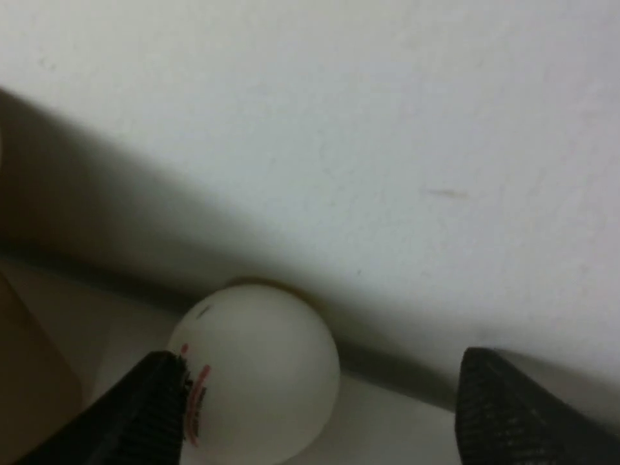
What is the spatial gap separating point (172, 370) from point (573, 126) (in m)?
0.08

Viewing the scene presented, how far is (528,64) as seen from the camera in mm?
71

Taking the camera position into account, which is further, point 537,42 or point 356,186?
point 356,186

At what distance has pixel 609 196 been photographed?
84mm

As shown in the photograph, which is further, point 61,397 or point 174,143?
point 61,397

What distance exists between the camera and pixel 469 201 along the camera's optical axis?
3.66 inches

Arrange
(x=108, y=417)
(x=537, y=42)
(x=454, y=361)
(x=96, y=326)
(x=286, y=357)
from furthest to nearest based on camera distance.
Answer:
(x=96, y=326) > (x=454, y=361) > (x=286, y=357) > (x=108, y=417) > (x=537, y=42)

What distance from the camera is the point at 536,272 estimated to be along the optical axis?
102mm

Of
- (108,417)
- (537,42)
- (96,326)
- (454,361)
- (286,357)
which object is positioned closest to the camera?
(537,42)

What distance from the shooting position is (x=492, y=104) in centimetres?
7.7

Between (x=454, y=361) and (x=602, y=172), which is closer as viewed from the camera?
(x=602, y=172)

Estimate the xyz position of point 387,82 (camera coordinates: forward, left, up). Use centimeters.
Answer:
(8.0, -1.0, 2.0)

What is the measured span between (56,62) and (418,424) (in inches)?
4.30

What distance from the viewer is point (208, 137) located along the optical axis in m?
0.10

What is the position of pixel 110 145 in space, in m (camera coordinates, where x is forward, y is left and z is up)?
(0.112, 0.038, 0.017)

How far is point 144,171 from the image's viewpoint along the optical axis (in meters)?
0.12

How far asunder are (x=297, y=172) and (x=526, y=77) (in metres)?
0.04

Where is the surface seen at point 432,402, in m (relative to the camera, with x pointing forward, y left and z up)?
(0.143, -0.030, -0.041)

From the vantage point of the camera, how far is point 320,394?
0.373 feet

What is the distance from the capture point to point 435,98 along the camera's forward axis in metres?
0.08

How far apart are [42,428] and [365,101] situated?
11.0 cm

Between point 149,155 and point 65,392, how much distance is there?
7.4 centimetres

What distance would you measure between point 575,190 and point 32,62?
89 millimetres
